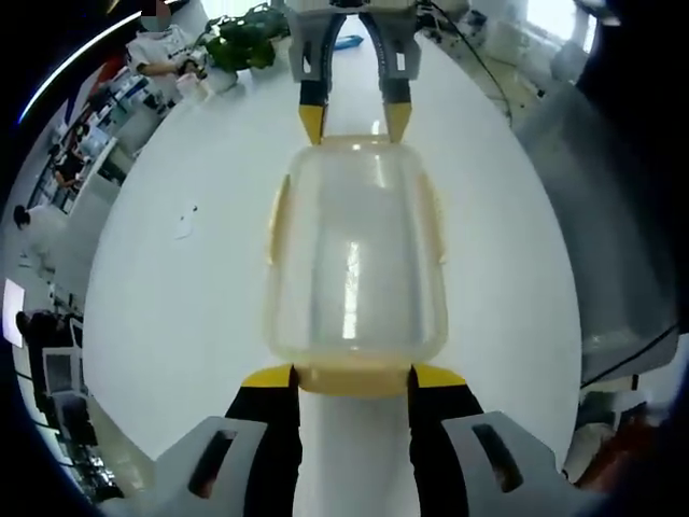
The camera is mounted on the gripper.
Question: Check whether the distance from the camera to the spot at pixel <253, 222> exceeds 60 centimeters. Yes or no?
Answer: No

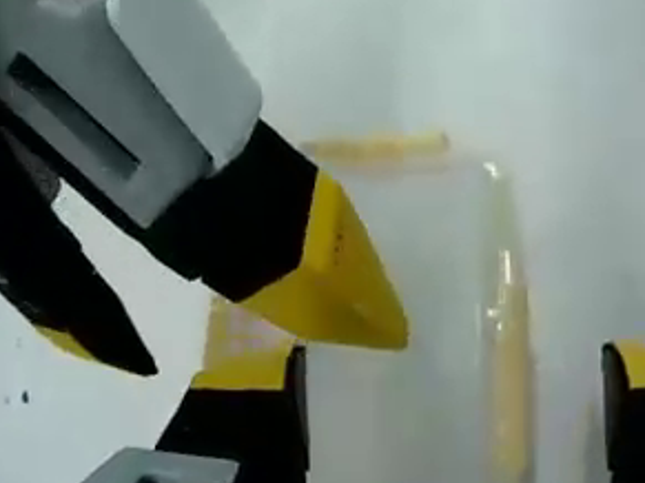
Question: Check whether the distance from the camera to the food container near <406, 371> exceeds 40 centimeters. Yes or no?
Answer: No

